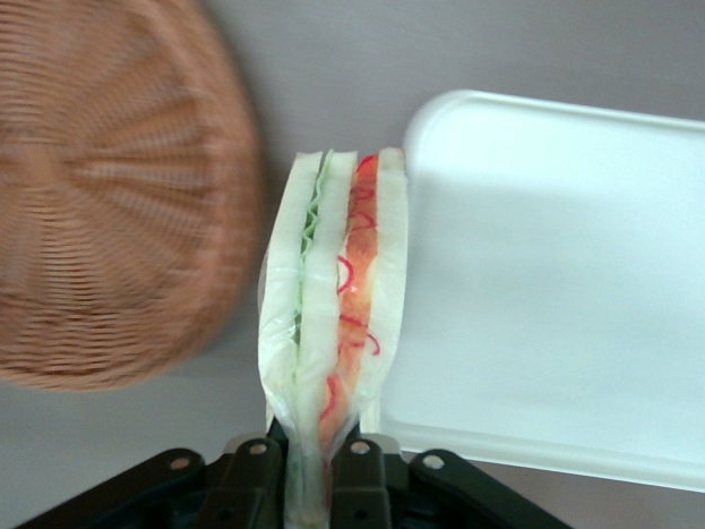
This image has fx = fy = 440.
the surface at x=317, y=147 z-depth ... 28.1 centimetres
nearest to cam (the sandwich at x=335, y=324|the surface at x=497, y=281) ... the sandwich at x=335, y=324
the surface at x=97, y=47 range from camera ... 25.7 centimetres
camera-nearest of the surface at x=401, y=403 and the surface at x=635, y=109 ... the surface at x=635, y=109
